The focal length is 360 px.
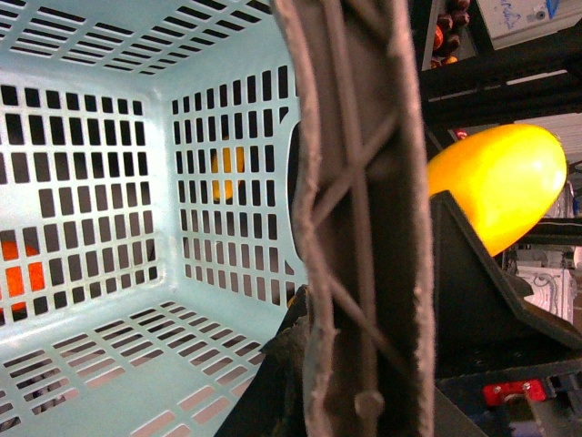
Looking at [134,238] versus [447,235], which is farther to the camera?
[134,238]

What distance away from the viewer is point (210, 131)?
12.02 inches

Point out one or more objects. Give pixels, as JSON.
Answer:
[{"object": "mango", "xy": [504, 181]}]

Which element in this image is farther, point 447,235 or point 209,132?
point 209,132

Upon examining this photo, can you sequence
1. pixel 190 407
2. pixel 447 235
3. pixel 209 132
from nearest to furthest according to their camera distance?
pixel 447 235, pixel 190 407, pixel 209 132

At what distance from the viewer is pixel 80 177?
28.5 cm

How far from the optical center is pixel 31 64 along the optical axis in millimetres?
251

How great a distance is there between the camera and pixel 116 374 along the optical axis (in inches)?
9.74

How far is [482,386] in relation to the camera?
125mm

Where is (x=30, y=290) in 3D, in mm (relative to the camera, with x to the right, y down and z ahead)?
(-192, 50, 265)

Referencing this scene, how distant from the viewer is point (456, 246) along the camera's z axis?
0.428 ft

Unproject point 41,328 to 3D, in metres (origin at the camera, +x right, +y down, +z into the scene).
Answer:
(-0.189, 0.080, 0.273)

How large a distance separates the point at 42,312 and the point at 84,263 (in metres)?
0.046

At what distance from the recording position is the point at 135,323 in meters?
0.308

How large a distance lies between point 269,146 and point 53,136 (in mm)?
163

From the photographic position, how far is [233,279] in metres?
0.319

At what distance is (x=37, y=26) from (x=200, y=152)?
0.138 m

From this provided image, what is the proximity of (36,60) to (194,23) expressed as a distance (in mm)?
120
